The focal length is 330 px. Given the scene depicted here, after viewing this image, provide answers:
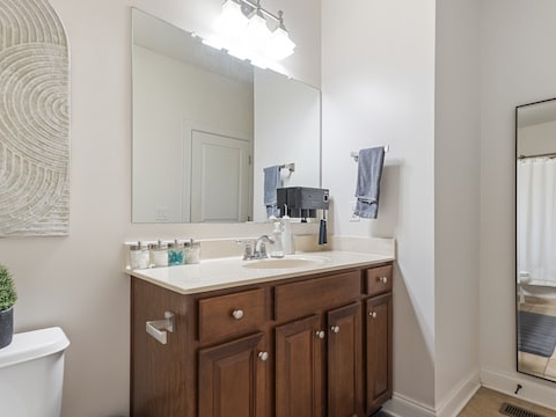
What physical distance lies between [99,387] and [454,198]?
1966mm

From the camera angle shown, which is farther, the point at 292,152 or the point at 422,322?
the point at 292,152

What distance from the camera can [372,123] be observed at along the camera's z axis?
196cm

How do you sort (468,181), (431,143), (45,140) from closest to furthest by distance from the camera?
(45,140) → (431,143) → (468,181)

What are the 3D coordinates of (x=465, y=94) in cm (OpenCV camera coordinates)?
(116, -71, 199)

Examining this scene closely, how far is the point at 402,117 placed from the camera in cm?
181

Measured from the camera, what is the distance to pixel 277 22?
6.78 ft

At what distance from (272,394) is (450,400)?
115 cm

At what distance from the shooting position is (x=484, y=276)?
214cm

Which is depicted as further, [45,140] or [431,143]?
[431,143]

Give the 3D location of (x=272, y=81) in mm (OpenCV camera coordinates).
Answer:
(-29, -788, 2055)

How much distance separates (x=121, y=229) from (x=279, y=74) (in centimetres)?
132

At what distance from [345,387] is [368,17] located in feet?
6.80

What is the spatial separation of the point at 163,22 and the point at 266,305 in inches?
53.8

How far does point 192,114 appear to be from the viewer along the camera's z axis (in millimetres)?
1681

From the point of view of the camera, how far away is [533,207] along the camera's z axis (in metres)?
1.92

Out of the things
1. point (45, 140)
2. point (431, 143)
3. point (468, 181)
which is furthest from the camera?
point (468, 181)

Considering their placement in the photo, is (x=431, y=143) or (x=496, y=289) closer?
(x=431, y=143)

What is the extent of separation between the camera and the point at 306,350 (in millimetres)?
1373

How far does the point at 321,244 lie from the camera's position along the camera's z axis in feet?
7.02

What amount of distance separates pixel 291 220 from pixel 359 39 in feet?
4.00

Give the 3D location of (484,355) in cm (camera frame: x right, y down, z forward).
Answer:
(137, 97, 211)

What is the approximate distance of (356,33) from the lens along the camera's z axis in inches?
81.9
